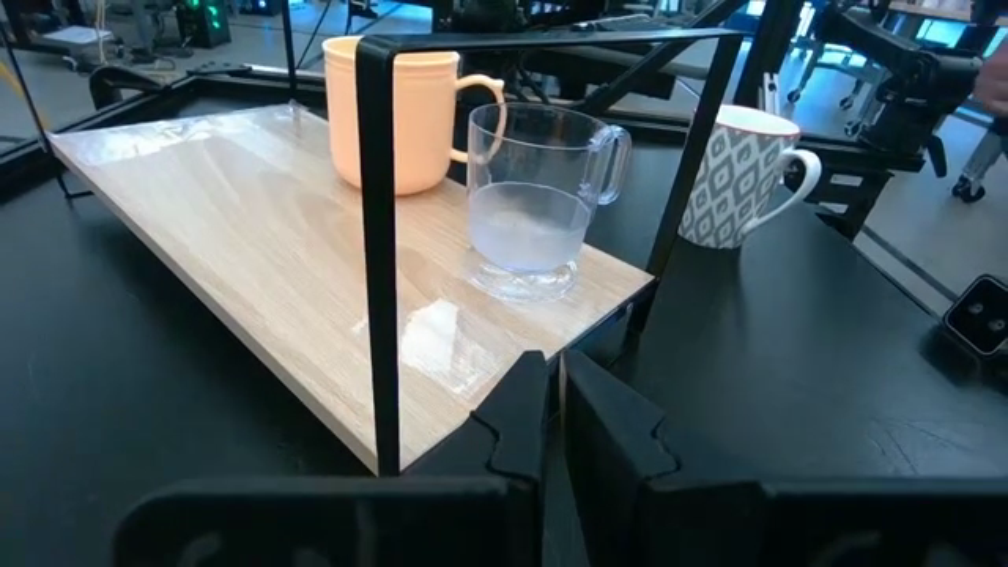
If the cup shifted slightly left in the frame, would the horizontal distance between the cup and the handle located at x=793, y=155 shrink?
no

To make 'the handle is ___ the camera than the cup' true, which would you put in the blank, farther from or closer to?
farther from

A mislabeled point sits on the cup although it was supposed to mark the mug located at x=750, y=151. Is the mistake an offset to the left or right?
left

